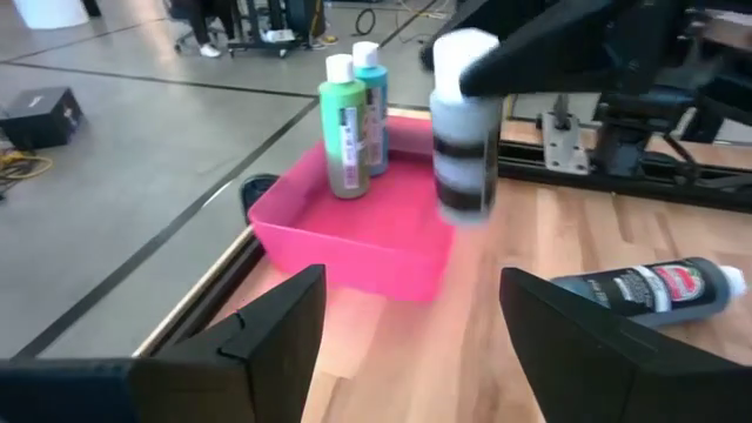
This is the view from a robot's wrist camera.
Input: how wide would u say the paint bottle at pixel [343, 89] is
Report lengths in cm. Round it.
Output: About 4 cm
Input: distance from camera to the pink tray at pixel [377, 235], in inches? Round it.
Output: About 17 in
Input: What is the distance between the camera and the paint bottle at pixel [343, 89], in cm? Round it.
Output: About 39 cm
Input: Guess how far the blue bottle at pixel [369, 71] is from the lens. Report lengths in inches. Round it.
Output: About 17 in
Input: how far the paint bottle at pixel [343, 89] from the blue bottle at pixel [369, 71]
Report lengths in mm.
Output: About 59 mm
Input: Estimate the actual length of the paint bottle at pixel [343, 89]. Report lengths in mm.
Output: About 160 mm
